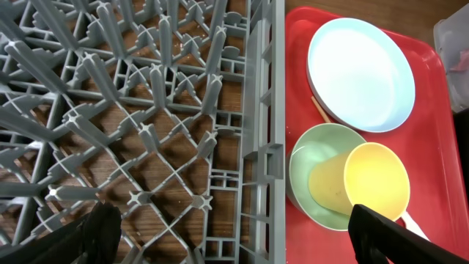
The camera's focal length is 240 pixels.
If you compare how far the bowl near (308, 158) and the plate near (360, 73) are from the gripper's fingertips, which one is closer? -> the bowl
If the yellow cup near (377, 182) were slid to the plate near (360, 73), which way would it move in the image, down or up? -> up
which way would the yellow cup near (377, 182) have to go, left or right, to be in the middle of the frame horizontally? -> left
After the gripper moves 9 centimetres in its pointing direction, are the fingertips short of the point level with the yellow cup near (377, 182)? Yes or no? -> yes
